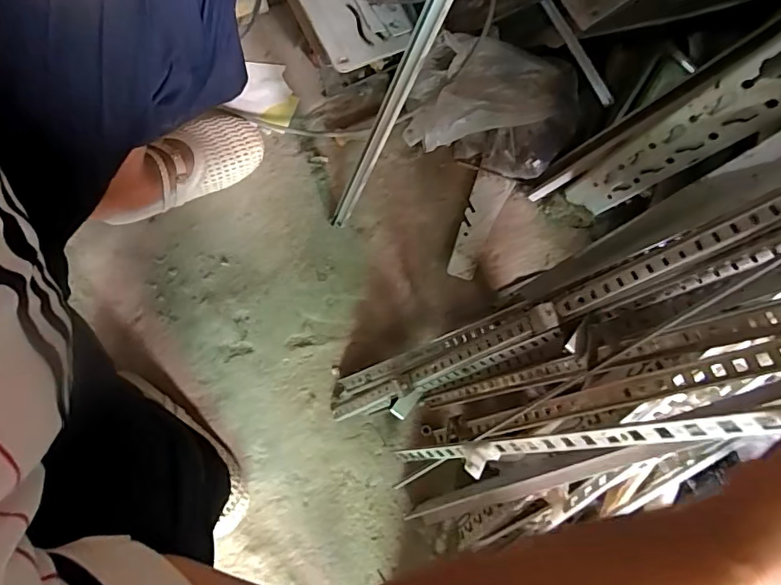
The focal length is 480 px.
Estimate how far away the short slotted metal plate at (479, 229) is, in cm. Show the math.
Edge pixels: (498, 173), (458, 279)
Real size ≈ 15.8 cm
Apparent size = √((498 - 458)² + (279 - 173)²) = 113 px
Distance = focal length · real size / apparent size = 480 · 15.8 / 113 = 67.1 cm
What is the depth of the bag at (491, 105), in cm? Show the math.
Edge pixels: (415, 81), (576, 130)
Real size ≈ 22.6 cm
Apparent size = √((576 - 415)² + (130 - 81)²) = 168 px
Distance = focal length · real size / apparent size = 480 · 22.6 / 168 = 64.6 cm
